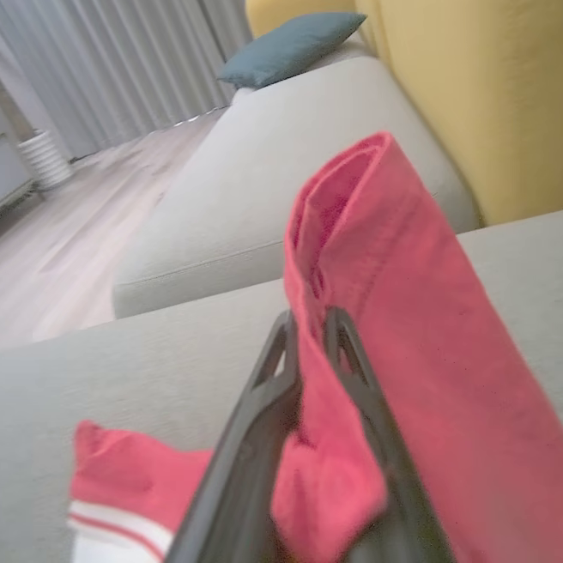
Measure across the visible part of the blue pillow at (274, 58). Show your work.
Physical span ≈ 51.7 cm
Endpoints: (230, 83), (354, 13)
Span in pixels = √((354 - 230)² + (83 - 13)²) = 142 px
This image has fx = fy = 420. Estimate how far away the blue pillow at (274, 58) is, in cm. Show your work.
Depth = focal length · physical span / span in pixels = 420 · 51.7 / 142 = 152.9 cm
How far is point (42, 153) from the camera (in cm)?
303.0
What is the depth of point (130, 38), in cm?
329.1
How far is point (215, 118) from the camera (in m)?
3.284
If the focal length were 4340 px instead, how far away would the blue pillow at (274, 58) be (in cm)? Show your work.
Depth = focal length · physical span / span in pixels = 4340 · 51.7 / 142 = 1580.1 cm
